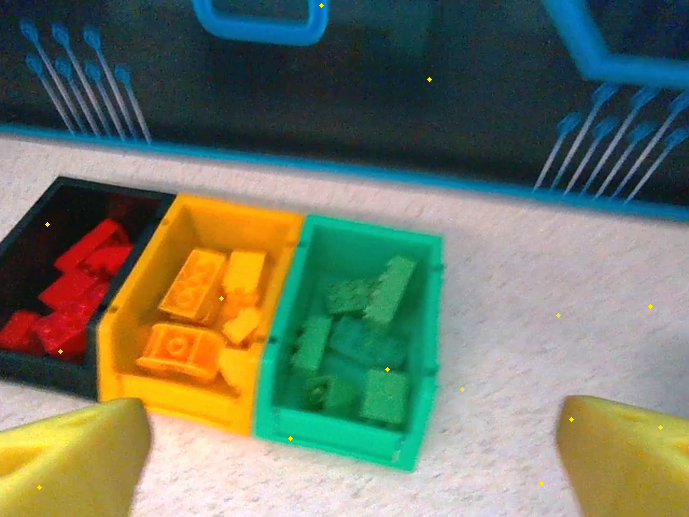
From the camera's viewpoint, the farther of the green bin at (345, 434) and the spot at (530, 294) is the spot at (530, 294).
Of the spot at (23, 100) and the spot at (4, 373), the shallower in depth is the spot at (4, 373).
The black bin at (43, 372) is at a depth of 12.7 in.
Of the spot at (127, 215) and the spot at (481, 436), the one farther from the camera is the spot at (127, 215).
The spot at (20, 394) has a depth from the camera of 13.9 in.
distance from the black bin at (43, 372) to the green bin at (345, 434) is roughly 9.4 in
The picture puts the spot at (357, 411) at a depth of 13.3 in.
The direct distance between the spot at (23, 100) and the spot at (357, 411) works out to 22.5 in.
